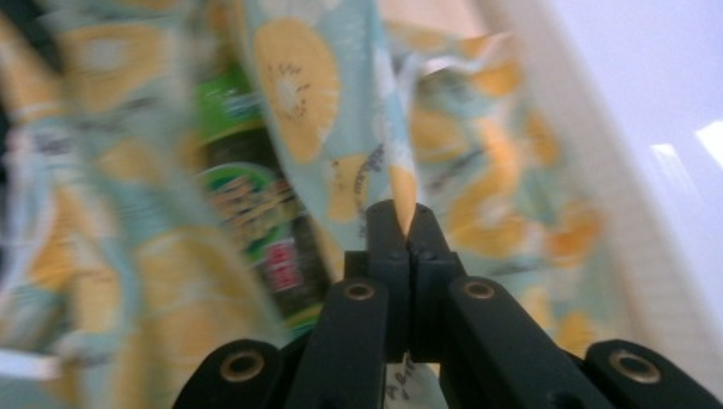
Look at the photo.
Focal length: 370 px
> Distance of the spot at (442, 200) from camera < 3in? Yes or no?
No.
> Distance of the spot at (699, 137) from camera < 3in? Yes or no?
No.
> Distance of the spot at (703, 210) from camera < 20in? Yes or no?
Yes.
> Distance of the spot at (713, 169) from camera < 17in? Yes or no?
Yes.
